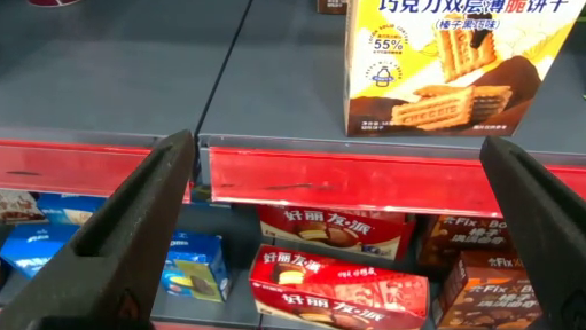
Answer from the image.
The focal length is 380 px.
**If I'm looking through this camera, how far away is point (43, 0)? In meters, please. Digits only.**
0.399

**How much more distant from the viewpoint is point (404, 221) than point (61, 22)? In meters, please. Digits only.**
0.186

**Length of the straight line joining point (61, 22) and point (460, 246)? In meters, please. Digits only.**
0.584

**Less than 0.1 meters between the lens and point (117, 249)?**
yes

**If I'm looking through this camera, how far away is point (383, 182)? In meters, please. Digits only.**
0.250

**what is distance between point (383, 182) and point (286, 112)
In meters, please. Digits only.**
0.088

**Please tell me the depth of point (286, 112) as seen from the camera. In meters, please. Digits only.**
0.279

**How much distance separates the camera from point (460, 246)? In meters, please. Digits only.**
0.561

